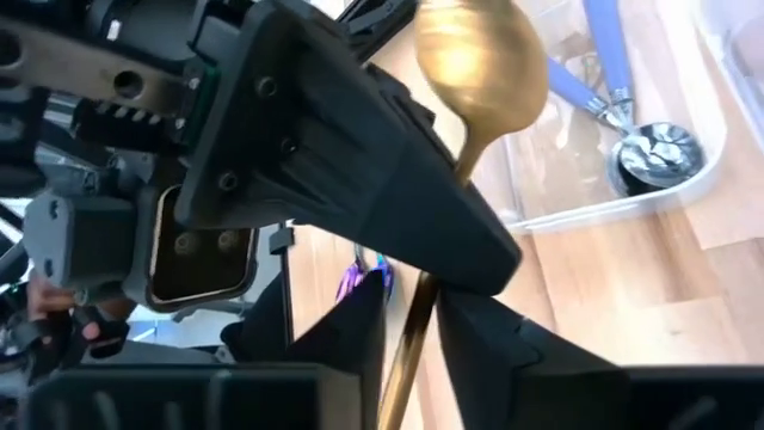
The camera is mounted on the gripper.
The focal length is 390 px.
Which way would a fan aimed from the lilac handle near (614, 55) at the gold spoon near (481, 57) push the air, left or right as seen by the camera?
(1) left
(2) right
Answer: (1)
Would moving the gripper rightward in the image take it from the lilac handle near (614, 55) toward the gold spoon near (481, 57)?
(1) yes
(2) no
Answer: (2)
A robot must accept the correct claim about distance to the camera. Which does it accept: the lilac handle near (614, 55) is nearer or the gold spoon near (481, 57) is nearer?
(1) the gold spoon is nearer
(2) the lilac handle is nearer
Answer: (1)
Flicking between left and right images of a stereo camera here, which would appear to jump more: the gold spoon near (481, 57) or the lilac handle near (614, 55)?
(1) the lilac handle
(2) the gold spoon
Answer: (2)
